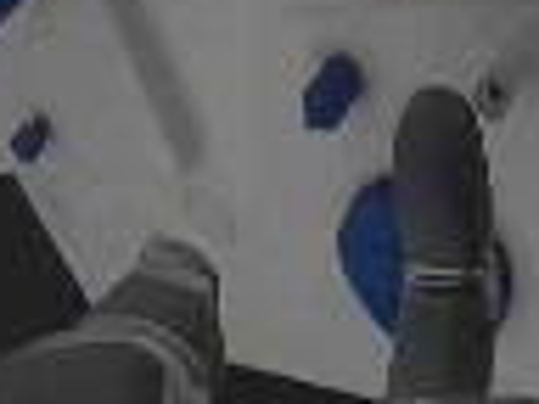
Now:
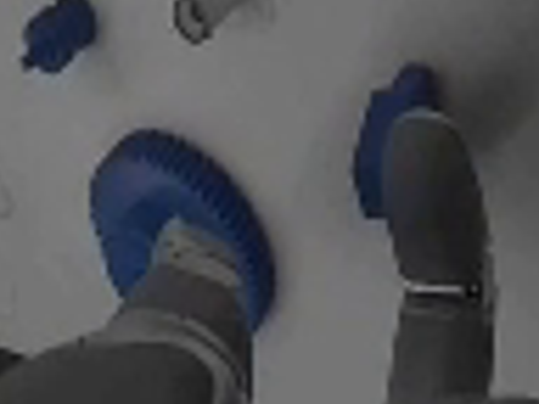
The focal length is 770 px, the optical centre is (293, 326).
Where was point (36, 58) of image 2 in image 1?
[320, 123]
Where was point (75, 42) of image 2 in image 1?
[346, 104]
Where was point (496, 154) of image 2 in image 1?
out of view
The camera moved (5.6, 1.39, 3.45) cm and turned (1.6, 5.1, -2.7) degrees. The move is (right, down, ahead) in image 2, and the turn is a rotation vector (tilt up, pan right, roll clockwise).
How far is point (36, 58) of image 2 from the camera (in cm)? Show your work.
Match in image 1: (320, 123)
Lens distortion: too large to triangulate
Estimated depth ≈ 18.6 cm
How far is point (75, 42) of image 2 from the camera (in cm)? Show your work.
Match in image 1: (346, 104)
Lens distortion: too large to triangulate
Estimated depth ≈ 19.2 cm
